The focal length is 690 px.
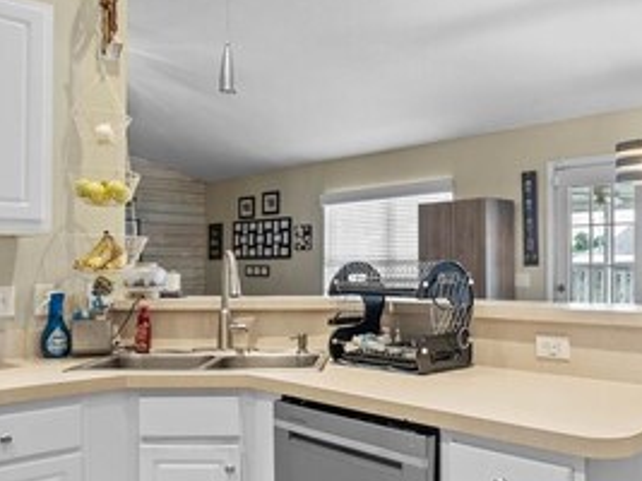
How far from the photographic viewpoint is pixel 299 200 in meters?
8.21

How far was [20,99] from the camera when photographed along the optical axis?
243 centimetres

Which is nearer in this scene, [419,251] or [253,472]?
[253,472]

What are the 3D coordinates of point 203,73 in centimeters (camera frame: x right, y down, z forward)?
(-95, -140, 596)

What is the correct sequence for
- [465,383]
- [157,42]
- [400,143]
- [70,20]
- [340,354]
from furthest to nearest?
[400,143] > [157,42] > [70,20] > [340,354] > [465,383]

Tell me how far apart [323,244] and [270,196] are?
43.7 inches

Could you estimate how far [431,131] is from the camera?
628 centimetres

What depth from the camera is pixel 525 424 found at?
1.42 meters

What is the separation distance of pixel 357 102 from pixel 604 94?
2043mm

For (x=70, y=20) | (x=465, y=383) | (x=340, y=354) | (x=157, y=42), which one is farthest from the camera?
(x=157, y=42)

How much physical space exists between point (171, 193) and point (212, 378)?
24.7 ft

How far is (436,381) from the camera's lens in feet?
6.48

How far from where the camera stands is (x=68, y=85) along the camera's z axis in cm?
278

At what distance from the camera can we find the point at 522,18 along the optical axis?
410 centimetres

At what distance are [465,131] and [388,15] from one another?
2005 millimetres

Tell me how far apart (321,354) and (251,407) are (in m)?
0.47

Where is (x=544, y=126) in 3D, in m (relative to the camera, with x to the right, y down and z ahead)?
(1.90, -0.96, 5.63)

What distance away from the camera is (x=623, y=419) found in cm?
145

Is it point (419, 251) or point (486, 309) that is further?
point (419, 251)

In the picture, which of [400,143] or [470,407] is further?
[400,143]

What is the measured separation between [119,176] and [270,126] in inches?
162

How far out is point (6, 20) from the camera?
2409 mm

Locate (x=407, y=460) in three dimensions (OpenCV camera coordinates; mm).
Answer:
(217, 538, 1644)
